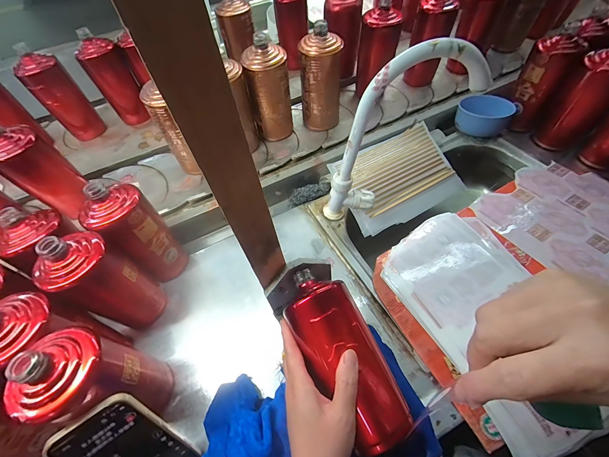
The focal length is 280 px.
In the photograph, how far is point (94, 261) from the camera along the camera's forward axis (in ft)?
1.122

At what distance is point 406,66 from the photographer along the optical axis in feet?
1.065

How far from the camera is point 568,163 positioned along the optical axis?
21.14 inches

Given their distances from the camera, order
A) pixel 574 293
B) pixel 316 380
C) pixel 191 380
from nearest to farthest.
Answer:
pixel 574 293, pixel 316 380, pixel 191 380

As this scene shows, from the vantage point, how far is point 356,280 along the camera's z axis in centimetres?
46.9

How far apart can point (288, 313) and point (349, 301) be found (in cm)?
7.5

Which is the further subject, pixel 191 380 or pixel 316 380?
pixel 191 380

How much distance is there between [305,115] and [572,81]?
0.474 metres

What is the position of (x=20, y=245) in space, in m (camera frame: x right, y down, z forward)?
(-0.369, 0.022, 0.359)

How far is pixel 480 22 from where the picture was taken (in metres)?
0.575

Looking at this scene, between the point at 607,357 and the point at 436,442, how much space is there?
0.244 metres

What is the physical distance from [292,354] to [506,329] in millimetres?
212

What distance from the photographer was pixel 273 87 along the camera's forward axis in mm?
523

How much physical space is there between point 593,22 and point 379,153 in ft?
1.226

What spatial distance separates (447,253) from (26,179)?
696mm

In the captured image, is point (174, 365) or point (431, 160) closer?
point (174, 365)

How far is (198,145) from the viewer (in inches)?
7.40

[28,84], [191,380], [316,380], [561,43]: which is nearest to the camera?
[316,380]

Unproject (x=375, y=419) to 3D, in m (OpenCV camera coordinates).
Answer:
(0.072, 0.195, 0.282)

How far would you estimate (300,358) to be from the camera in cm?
30.7

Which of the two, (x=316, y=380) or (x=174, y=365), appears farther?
(x=174, y=365)

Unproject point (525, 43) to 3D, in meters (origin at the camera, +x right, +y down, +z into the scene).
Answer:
(0.547, -0.458, 0.686)

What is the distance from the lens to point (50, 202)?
1.641 ft
